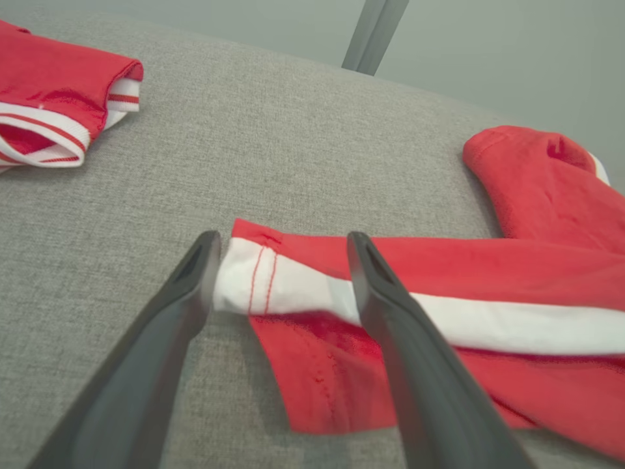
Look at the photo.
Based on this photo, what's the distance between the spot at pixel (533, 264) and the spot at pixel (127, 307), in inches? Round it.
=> approximately 7 inches
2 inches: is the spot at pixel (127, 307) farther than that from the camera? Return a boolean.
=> true
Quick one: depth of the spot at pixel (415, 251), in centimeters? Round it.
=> approximately 14 centimeters
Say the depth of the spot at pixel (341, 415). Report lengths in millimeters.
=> approximately 95 millimeters
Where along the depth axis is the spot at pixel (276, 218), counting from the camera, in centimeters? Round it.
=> approximately 15 centimeters
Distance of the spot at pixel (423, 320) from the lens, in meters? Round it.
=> approximately 0.08 meters
